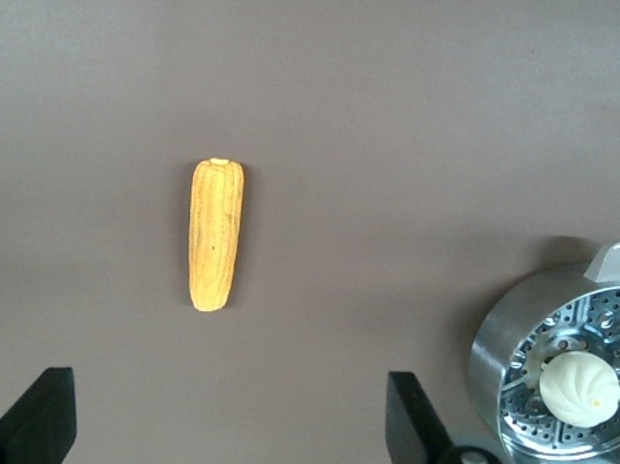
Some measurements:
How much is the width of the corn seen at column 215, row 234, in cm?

4.9 cm.

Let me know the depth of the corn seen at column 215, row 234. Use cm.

52.2 cm.

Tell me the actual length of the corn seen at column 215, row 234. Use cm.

15.7 cm.

